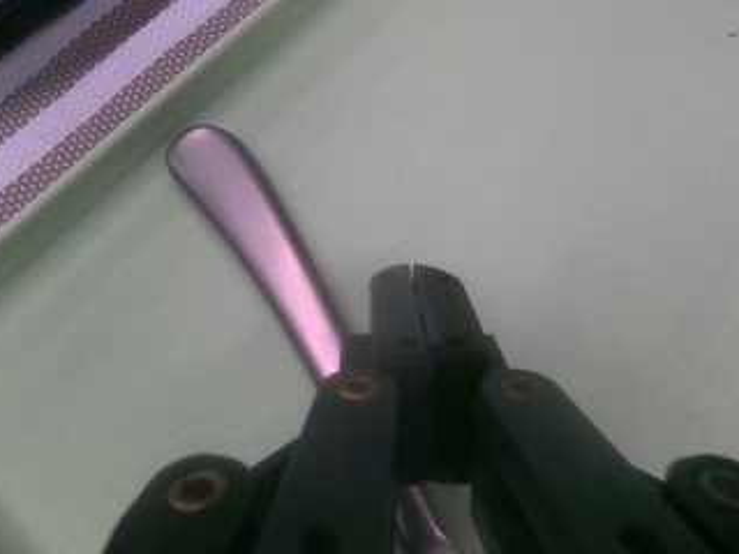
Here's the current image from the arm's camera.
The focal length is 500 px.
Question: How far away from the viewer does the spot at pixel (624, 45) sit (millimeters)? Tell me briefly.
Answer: Somewhere near 138 mm.

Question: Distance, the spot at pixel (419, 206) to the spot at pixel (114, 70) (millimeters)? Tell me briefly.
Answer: About 93 mm apart.

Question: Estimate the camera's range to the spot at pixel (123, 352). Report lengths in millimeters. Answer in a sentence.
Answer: It's roughly 114 mm from the lens.

